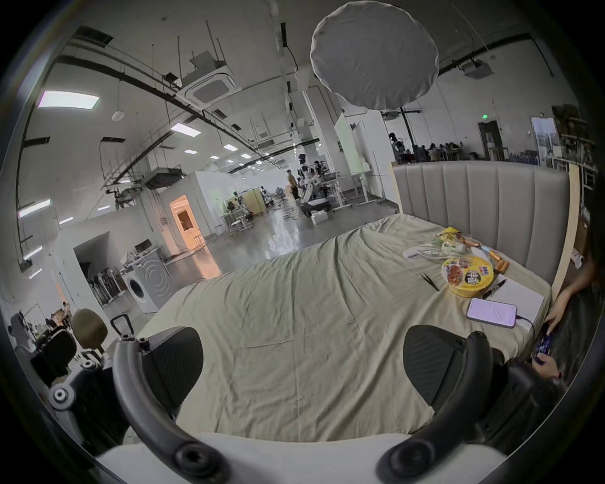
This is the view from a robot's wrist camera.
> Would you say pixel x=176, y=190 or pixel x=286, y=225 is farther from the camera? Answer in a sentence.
In this photo, of pixel x=176, y=190 and pixel x=286, y=225, the more distant one is pixel x=176, y=190.
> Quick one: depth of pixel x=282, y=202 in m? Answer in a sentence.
The distance from the camera to pixel x=282, y=202 is 7.18 m.
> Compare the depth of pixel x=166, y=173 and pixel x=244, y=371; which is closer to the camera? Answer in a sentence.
In this photo, of pixel x=166, y=173 and pixel x=244, y=371, the one closer to the camera is pixel x=244, y=371.
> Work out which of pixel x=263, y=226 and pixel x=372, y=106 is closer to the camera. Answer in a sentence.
Checking pixel x=263, y=226 against pixel x=372, y=106, the one with less depth is pixel x=372, y=106.
